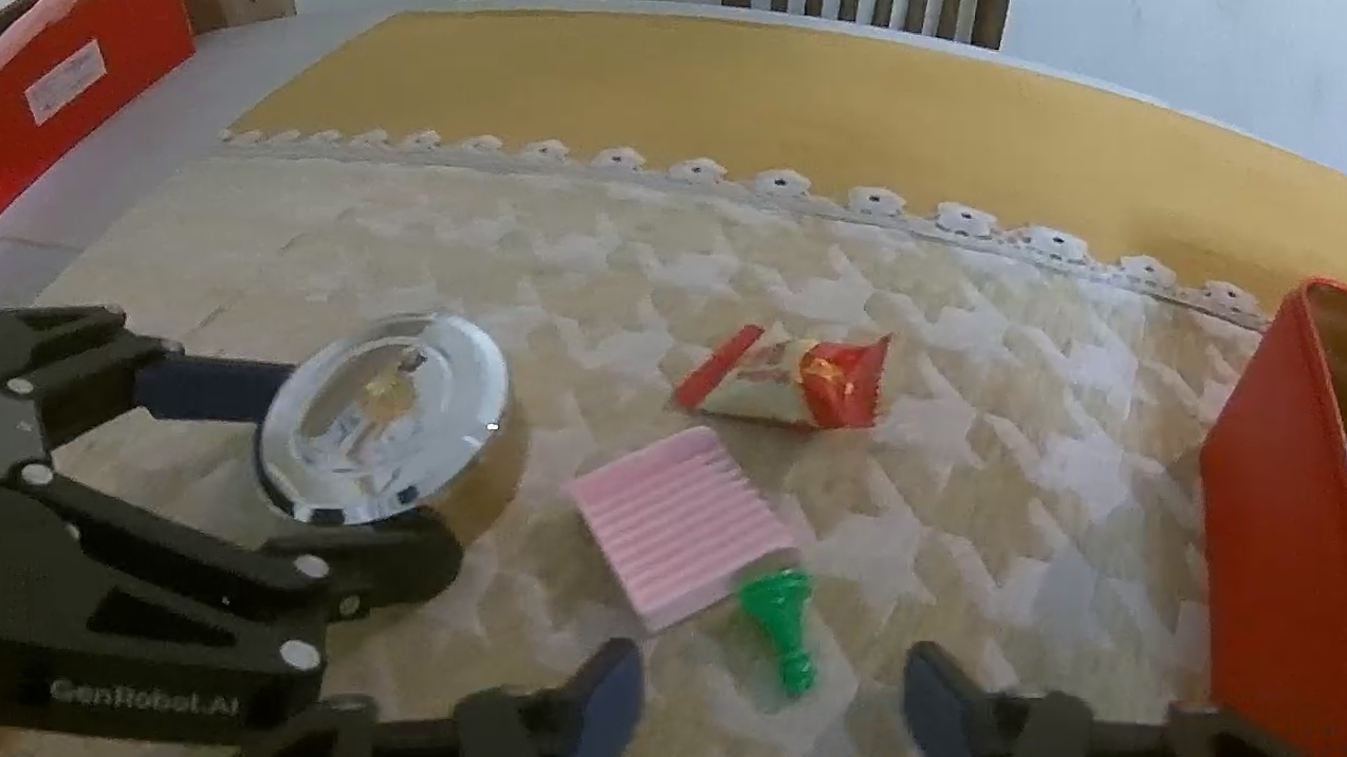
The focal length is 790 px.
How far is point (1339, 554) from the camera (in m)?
0.121
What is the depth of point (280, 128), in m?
0.342
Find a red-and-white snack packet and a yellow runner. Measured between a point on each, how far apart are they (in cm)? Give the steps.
Red-and-white snack packet: at (810, 385), depth ≈ 19.3 cm
Yellow runner: at (934, 127), depth ≈ 31.6 cm
Difference in the image plane ≈ 14.3 cm
Depth difference = 31.6 - 19.3 = 12.3 cm
Total distance = √(difference in the image plane² + depth difference²) = √(14.3² + 12.3²) = 18.9 cm
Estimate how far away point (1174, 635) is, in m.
0.173
